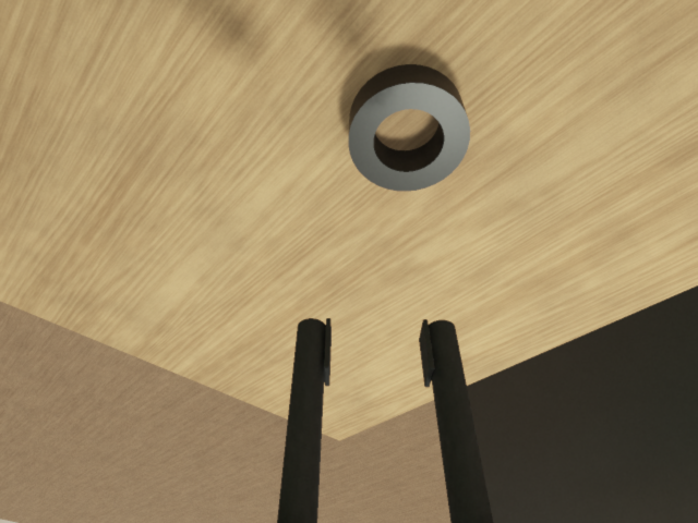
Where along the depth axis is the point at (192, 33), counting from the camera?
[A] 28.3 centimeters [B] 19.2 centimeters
B
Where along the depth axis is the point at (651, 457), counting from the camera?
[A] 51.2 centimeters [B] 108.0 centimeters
A
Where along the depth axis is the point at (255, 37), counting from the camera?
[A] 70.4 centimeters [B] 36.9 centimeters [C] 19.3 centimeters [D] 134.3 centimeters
C
